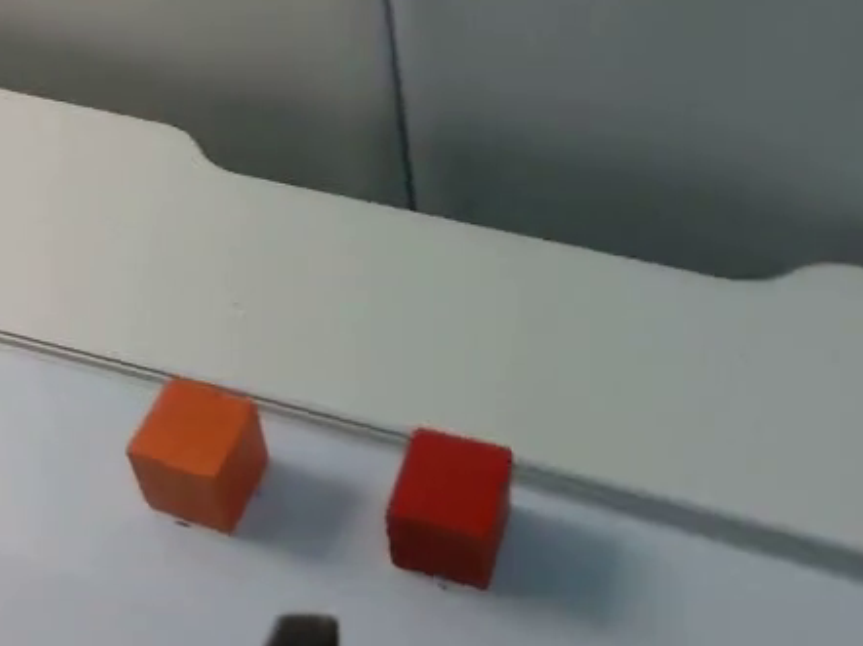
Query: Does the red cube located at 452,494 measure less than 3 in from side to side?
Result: Yep
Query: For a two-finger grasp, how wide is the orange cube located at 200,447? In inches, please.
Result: 2.7 in
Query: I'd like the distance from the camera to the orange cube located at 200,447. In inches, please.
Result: 22.3 in
